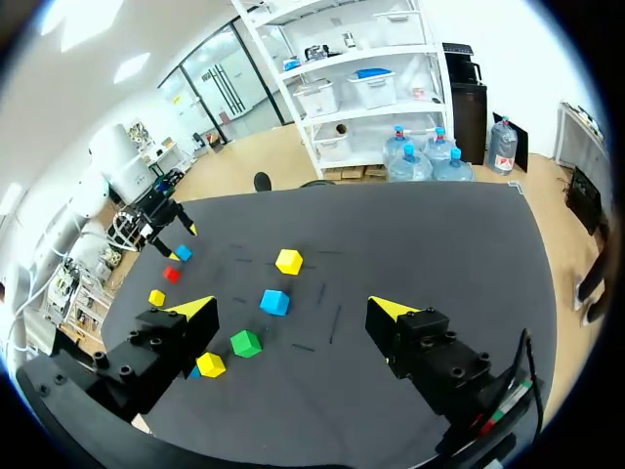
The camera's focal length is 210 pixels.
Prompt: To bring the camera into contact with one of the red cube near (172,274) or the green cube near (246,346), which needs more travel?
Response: the red cube

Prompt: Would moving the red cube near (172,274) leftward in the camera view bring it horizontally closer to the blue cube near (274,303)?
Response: no

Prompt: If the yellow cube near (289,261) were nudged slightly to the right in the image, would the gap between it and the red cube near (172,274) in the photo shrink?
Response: no

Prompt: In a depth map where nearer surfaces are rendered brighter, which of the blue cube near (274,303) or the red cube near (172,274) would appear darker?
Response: the red cube

